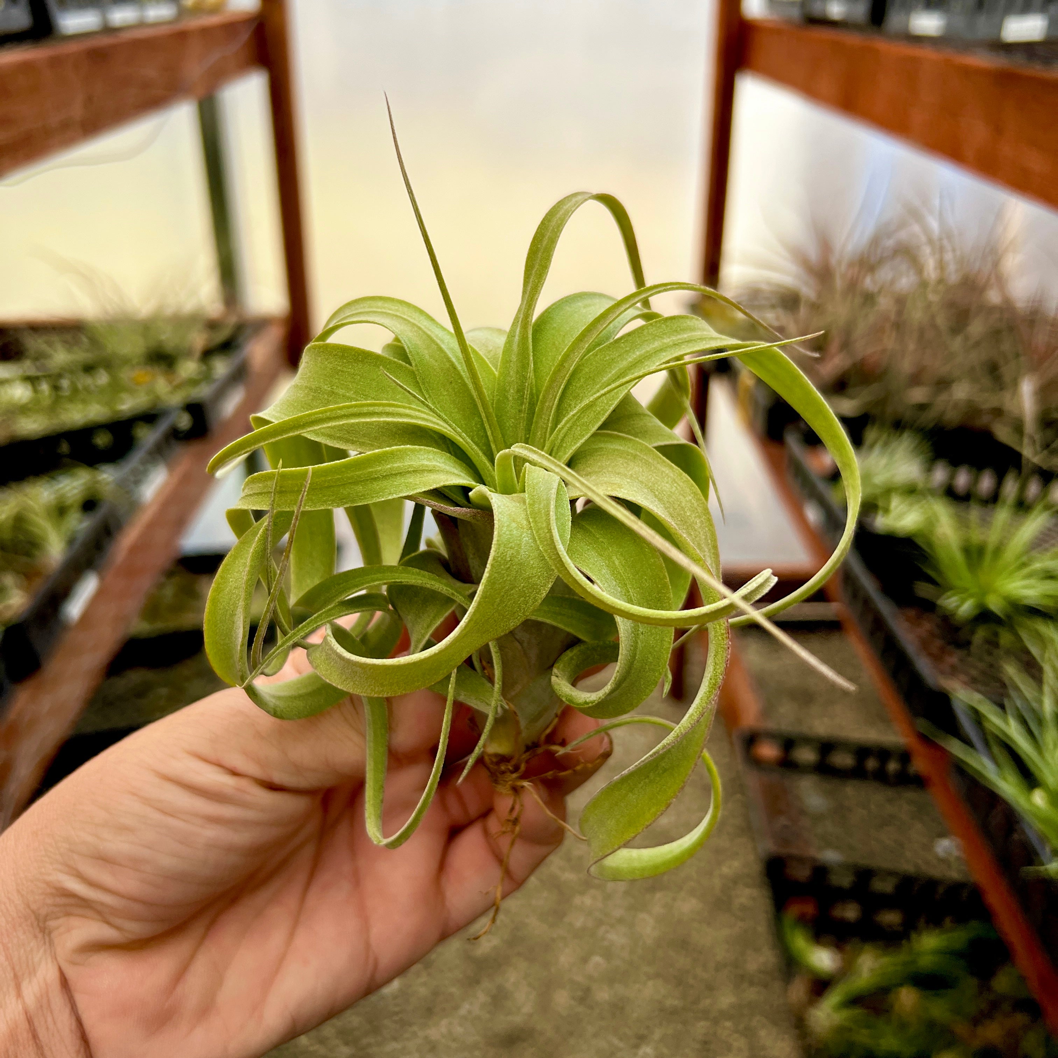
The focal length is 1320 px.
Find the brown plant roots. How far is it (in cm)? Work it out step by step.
Location: (516, 789)
Endpoints: (472, 939), (557, 717)
Span in pixels = sqrt((557 - 472)^2 + (939 - 717)^2) = 238 px
Physical span: about 4.8 cm
Depth = focal length * physical span / span in pixels = 1320 * 4.8 / 238 = 26.6 cm
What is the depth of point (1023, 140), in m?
0.29
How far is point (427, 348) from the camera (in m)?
0.23
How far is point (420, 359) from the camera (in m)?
0.23
